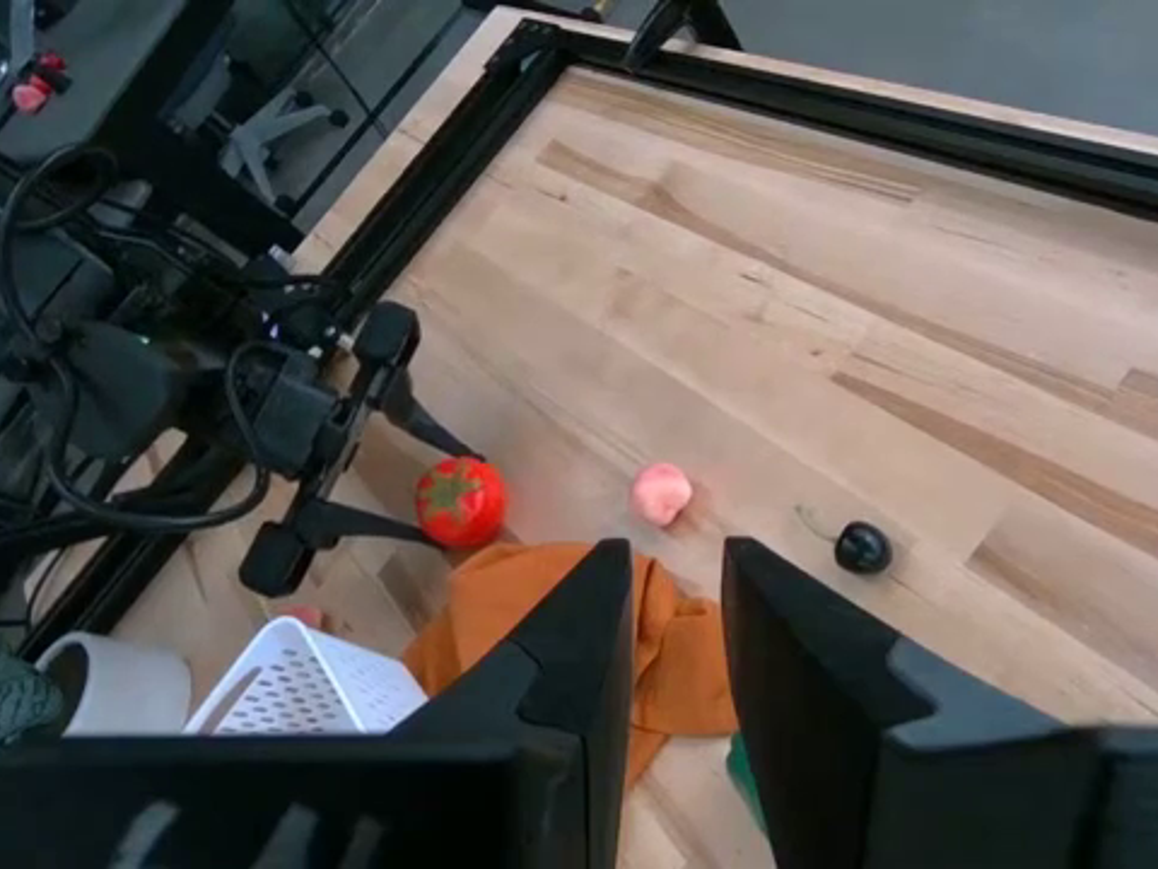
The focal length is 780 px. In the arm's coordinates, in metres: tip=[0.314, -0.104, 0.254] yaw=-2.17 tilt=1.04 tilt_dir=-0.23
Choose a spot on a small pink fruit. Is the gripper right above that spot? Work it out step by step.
Small pink fruit: at (662, 491)
Where the gripper would land: (1002, 800)
Gap right in the picture ≈ -0.126 m
Gap up in the picture ≈ 0.158 m
Picture right, in the arm's axes = (cos(yaw), sin(yaw)) = (cos(-2.17), sin(-2.17)) = (-0.564, -0.826)
Picture up, in the arm's axes = (-sin(yaw), cos(yaw)) = (0.826, -0.564)
Move = gap right * picture right + gap up * picture up = -0.126 * (-0.564, -0.826) + 0.158 * (0.826, -0.564) = (0.202, 0.015) m
Target = tip + move = (0.314, -0.104) + (0.202, 0.015) = (0.516, -0.089) m
Length of the move = sqrt(0.202^2 + 0.015^2) = 0.203 m
Lined up (within 0.02 m)? 0.203 >= 0.02, so no
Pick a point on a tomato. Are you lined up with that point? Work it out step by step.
Tomato: at (459, 493)
Where the gripper would land: (1002, 800)
Gap right in the picture ≈ -0.251 m
Gap up in the picture ≈ 0.182 m
Picture right, in the arm's axes = (cos(yaw), sin(yaw)) = (cos(-2.17), sin(-2.17)) = (-0.564, -0.826)
Picture up, in the arm's axes = (-sin(yaw), cos(yaw)) = (0.826, -0.564)
Move = gap right * picture right + gap up * picture up = -0.251 * (-0.564, -0.826) + 0.182 * (0.826, -0.564) = (0.292, 0.105) m
Target = tip + move = (0.314, -0.104) + (0.292, 0.105) = (0.606, 0.001) m
Length of the move = sqrt(0.292^2 + 0.105^2) = 0.310 m
Lined up (within 0.02 m)? 0.310 >= 0.02, so no
